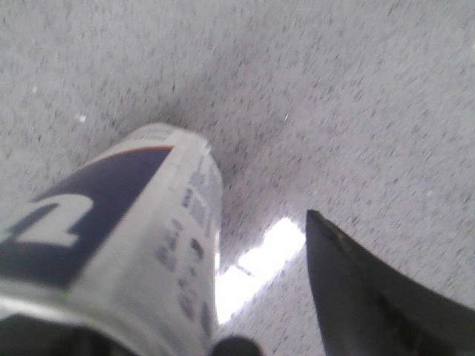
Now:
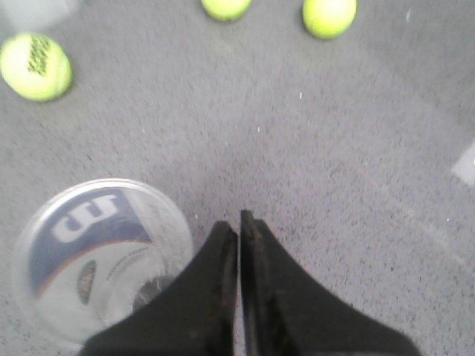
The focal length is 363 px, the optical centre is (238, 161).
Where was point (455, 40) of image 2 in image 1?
out of view
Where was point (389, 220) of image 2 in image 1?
[459, 78]
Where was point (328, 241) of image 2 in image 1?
[375, 103]
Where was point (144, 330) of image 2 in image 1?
on the gripper
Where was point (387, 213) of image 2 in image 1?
[458, 68]
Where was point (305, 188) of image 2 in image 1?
[350, 31]
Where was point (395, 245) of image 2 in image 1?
[462, 110]
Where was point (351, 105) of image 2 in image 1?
out of view
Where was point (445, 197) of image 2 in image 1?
out of view
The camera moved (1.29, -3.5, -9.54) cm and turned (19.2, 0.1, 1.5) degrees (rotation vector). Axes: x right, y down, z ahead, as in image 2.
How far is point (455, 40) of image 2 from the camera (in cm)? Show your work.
Match in image 1: out of view, so can't triangulate
Depth by eye ≈ 52.0 cm
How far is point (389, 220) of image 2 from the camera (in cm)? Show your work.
Match in image 1: (459, 78)
Lens distortion: small
Corrected for the turn = (459, 78) rotated by (-19.2, -0.1, -1.5) degrees = (453, 196)
Parallax in x = 453 - 389 = 64 px
Pixels from centre = 453 - 238 = 215 px
Depth = (focal length × move right - pixels from centre × move ahead) / parallax = (363 × 1.29 - 215 × (-9.54)) / 64 = (468.27 - (-2051.1)) / 64 = 2519.37 / 64 = 39.4 cm
